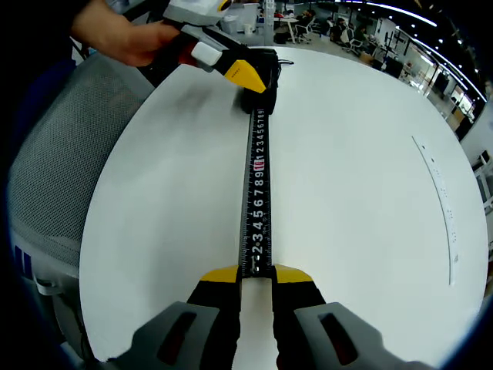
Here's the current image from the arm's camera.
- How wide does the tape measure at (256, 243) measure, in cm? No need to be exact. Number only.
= 2
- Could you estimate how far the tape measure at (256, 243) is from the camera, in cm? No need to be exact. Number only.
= 12
